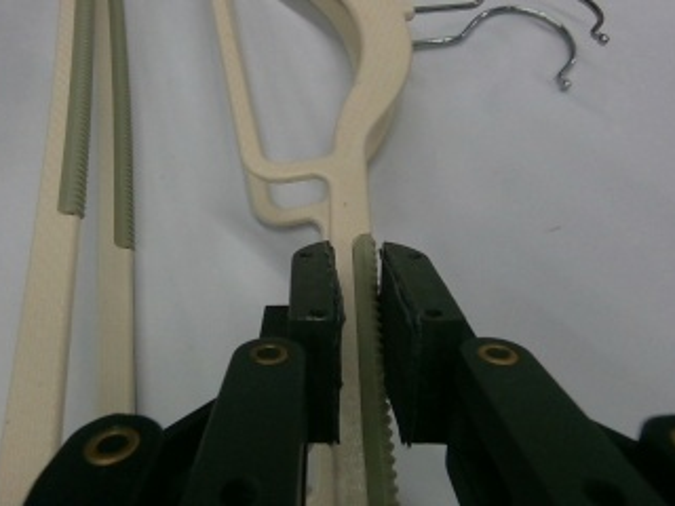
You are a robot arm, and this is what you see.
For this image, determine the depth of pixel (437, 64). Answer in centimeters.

19.8 cm from the camera.

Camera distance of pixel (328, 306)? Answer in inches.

Estimated at 3.1 in.

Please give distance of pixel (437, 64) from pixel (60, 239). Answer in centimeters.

Around 16.4 cm, point to point.

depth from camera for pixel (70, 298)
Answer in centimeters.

It's about 9.4 cm away.

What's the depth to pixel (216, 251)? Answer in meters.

I'd estimate 0.157 m.

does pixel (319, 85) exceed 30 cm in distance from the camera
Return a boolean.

False

